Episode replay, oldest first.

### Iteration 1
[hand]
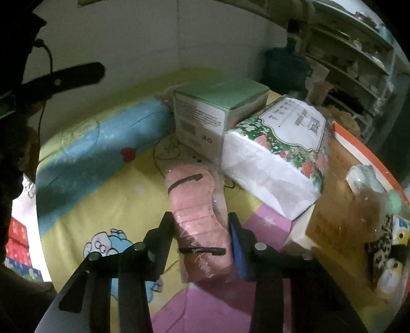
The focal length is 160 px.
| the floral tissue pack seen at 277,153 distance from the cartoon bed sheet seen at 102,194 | 156 mm |
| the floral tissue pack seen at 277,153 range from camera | 92 mm |
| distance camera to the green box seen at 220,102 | 110 mm |
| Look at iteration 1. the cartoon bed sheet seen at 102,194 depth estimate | 134 mm |

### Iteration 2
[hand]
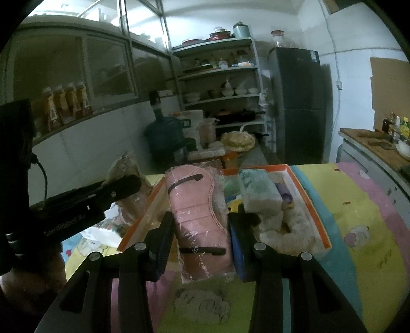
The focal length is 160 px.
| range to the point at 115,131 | 742 mm |
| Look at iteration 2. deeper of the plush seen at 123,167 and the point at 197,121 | the point at 197,121 |
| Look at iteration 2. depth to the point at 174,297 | 154 mm |
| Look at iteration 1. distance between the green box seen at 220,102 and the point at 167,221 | 95 mm |
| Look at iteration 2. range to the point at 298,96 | 1357 mm |
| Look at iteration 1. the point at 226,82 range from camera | 138 mm |
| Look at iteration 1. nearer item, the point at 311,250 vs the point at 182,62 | the point at 311,250 |
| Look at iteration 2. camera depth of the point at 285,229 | 209 mm |
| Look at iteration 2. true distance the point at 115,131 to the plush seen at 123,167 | 749 mm |
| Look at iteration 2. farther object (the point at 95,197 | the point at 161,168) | the point at 161,168 |
